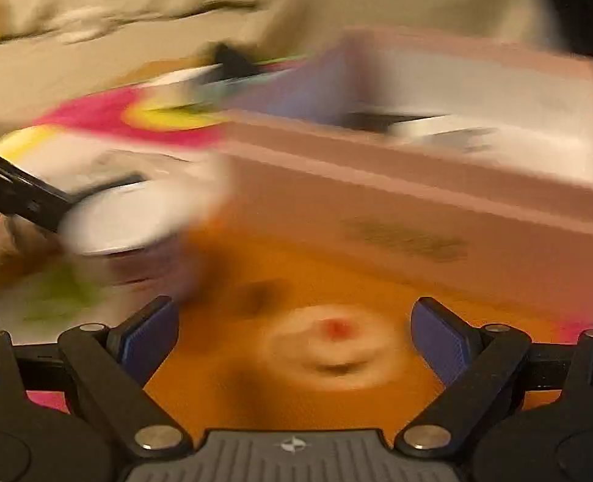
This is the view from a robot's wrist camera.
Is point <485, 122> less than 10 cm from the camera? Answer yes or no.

no

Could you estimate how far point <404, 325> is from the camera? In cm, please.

~19.0 cm

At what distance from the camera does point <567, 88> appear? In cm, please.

~28.2 cm

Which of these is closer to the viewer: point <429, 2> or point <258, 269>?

point <258, 269>

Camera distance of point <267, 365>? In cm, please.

~18.0 cm

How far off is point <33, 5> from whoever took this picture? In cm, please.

~120.8 cm

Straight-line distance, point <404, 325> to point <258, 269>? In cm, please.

~7.6 cm

